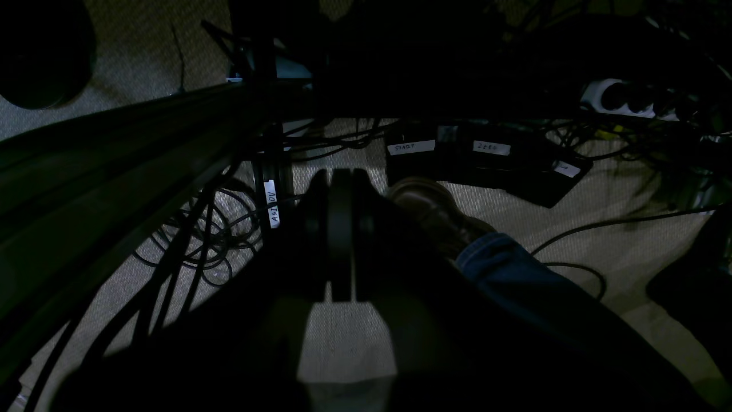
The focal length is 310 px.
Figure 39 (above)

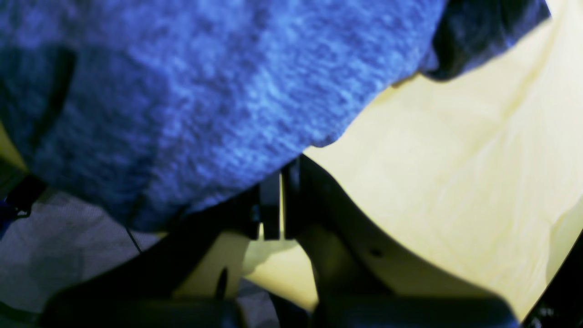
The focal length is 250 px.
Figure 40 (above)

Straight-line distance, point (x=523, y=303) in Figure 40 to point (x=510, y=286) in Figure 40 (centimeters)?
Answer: 6.9
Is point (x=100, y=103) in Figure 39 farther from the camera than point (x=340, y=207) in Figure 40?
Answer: yes
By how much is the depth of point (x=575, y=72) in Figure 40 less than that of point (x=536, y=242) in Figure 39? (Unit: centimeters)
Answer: 48.2
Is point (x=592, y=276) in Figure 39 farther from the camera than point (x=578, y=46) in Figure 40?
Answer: yes
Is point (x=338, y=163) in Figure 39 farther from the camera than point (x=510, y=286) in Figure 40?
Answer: yes
